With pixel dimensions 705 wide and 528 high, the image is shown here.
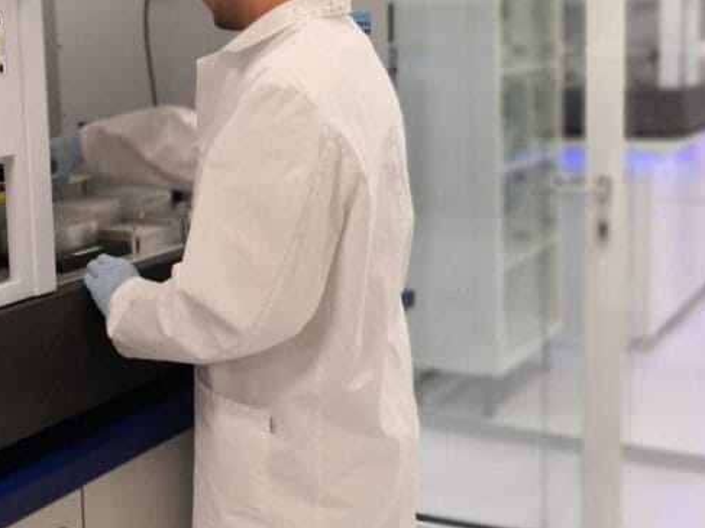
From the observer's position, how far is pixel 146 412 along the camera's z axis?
1831mm

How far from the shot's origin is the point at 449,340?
376 cm

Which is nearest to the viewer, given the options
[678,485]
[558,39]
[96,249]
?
[96,249]

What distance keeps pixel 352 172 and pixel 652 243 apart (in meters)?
3.13

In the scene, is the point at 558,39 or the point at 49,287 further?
the point at 558,39

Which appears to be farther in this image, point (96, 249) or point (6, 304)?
point (96, 249)

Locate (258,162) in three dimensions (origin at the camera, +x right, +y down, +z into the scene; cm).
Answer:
(-13, -14, 154)

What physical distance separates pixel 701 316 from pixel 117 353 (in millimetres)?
2985

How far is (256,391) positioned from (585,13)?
161cm

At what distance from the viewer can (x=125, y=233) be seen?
6.22ft

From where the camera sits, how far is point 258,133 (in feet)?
5.06

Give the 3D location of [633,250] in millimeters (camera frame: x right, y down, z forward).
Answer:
(1020, -54, 4414)

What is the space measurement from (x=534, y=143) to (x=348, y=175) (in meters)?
1.90

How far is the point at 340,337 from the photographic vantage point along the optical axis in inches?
65.7

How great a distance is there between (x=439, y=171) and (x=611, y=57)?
77cm

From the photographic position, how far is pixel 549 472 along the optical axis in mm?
3300

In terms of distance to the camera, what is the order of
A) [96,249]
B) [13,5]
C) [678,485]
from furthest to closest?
[678,485] → [96,249] → [13,5]

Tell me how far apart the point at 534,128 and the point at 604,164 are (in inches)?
17.4

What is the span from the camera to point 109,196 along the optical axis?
6.84 feet

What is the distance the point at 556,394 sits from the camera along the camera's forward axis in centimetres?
331

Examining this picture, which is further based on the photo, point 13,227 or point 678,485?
point 678,485

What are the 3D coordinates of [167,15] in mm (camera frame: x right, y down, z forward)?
(-399, -539, 2443)

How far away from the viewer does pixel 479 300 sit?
3.69m
